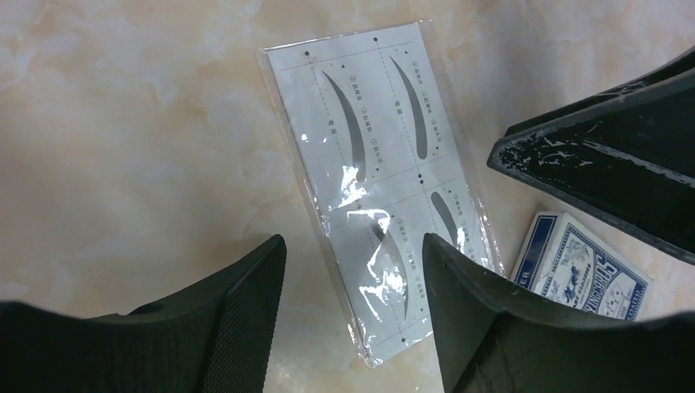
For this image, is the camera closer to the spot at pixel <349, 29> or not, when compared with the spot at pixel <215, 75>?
No

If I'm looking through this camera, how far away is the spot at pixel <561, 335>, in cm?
Approximately 5 cm

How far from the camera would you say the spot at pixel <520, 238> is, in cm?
Approximately 20 cm

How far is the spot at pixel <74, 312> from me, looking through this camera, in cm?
Approximately 12 cm

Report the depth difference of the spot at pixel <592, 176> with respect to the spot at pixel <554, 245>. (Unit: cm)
Approximately -5 cm

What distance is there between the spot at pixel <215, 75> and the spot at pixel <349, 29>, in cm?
Approximately 7 cm

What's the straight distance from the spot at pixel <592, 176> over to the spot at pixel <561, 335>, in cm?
Approximately 11 cm

